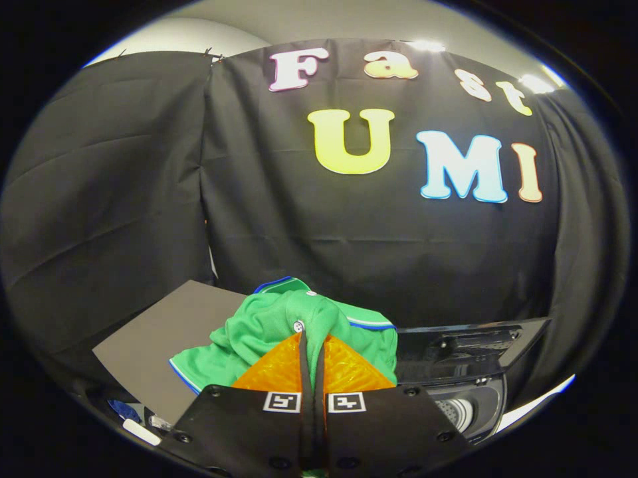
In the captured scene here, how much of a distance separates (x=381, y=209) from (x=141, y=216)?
89.1 cm

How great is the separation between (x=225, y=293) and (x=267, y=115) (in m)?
0.800

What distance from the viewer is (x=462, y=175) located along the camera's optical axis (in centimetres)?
64.9

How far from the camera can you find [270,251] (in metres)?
0.921

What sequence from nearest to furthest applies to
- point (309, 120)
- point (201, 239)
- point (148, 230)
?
point (148, 230) → point (309, 120) → point (201, 239)

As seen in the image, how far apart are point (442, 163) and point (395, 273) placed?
52.9 cm

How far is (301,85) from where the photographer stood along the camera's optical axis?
69.9 centimetres

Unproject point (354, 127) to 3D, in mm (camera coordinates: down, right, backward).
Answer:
(-499, 137, -732)

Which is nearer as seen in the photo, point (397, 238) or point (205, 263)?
point (397, 238)

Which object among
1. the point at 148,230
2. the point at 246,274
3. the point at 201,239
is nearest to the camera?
the point at 148,230

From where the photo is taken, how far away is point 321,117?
0.739 m

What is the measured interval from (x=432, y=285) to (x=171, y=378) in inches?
35.67

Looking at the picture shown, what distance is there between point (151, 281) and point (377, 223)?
923 mm

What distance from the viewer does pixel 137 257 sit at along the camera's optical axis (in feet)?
1.941

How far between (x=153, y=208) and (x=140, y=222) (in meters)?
0.078

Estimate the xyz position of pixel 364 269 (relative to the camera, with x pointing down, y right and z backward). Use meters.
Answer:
(0.138, 0.184, -0.856)

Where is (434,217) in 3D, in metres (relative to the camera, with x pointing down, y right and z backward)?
(-0.096, 0.431, -0.728)

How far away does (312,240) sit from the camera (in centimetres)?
87.9

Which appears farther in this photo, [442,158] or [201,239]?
[201,239]

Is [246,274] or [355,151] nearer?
[355,151]

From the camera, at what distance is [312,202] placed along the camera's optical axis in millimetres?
836

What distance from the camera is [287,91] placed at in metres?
0.711

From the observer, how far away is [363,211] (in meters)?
0.803
